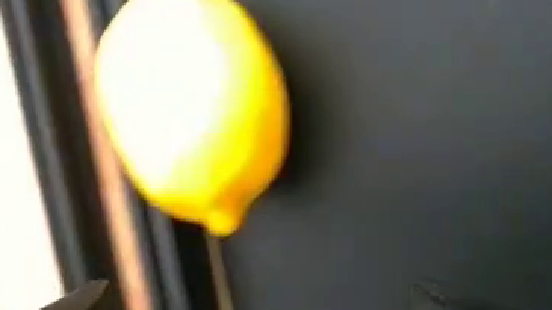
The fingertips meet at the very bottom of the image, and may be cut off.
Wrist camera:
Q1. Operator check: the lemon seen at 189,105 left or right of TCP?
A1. Left

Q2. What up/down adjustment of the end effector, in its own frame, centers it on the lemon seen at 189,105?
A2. 4.2 centimetres up

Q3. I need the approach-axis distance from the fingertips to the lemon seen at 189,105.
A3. Approximately 2.3 centimetres

